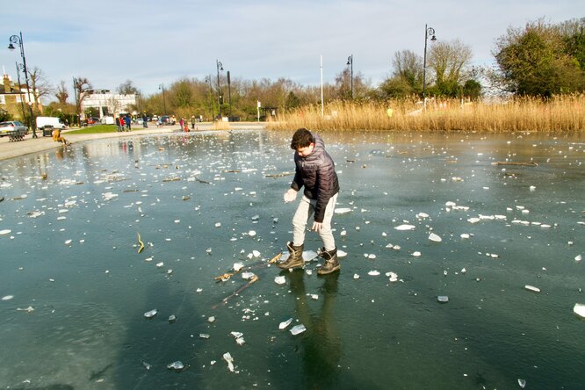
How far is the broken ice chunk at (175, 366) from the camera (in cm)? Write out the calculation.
Edges: (167, 368), (183, 363)
Actual span ≈ 10.7 cm
Span in pixels = √((183 - 167)² + (368 - 363)²) = 17 px
Focal length ≈ 410 px
Distance = focal length · actual span / span in pixels = 410 · 10.7 / 17 = 258.1 cm
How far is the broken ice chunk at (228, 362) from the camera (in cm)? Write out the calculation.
Edges: (225, 353), (234, 371)
Actual span ≈ 13.8 cm
Span in pixels = √((234 - 225)² + (371 - 353)²) = 20 px
Distance = focal length · actual span / span in pixels = 410 · 13.8 / 20 = 282.9 cm
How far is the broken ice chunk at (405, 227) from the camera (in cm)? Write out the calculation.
Edges: (394, 227), (415, 227)
Actual span ≈ 27.6 cm
Span in pixels = 415 - 394 = 21 px
Distance = focal length · actual span / span in pixels = 410 · 27.6 / 21 = 538.9 cm
